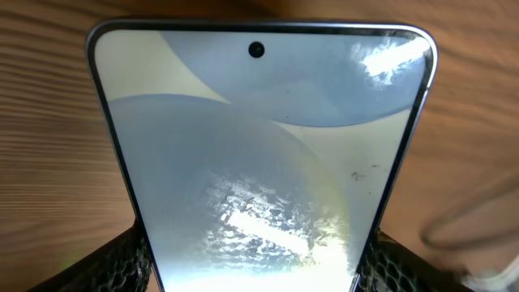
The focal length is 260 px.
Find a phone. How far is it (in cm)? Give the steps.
Position in the image: (262, 110)
Opposite edges: (117, 155), (403, 155)
Size in the image = 403 - 117 = 286 px
Physical size ≈ 7.4 cm
Depth = focal length × physical size / size in the image = 260 × 7.4 / 286 = 6.7 cm
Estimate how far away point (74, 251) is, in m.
0.211
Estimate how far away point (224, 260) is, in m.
0.088
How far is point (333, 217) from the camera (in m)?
0.078
